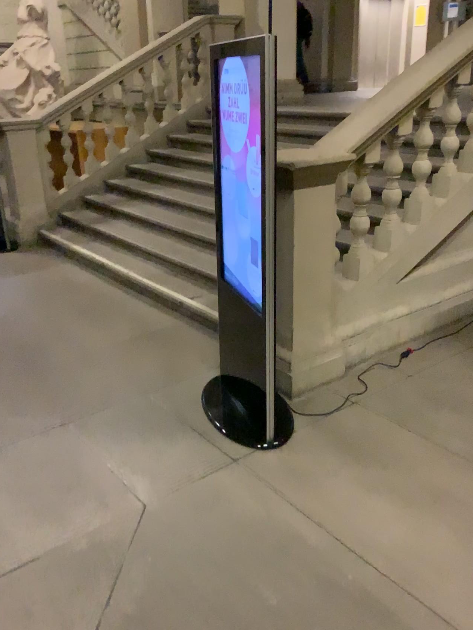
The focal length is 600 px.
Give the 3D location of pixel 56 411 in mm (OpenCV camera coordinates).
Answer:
(-975, 525, 3246)

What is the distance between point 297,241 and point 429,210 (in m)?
1.24

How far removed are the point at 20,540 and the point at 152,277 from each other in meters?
2.84

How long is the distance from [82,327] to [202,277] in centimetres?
107

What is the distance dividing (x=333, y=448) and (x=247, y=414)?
484mm

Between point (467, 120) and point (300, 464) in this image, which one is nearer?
point (300, 464)

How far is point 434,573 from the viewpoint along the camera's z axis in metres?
2.12

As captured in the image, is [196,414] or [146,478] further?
[196,414]

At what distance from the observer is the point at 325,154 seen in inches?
118

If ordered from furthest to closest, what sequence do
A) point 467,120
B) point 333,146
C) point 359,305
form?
point 467,120 → point 359,305 → point 333,146

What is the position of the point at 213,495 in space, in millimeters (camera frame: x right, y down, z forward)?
(-99, 779, 2569)

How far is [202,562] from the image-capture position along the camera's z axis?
2.21 m

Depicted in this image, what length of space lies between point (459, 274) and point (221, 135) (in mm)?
2115

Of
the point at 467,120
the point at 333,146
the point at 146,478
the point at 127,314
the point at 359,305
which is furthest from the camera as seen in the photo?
the point at 127,314

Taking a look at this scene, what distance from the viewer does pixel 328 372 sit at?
3.49m

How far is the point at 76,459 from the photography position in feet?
9.29

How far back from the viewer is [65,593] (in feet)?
6.85

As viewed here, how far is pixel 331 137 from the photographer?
3167 millimetres

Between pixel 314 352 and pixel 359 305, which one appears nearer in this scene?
pixel 314 352

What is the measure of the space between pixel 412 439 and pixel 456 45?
2.37 m

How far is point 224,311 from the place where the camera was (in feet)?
11.3

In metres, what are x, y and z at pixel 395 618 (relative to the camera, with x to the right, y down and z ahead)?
(0.52, 1.00, 1.95)

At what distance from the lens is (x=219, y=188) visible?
3.09 m
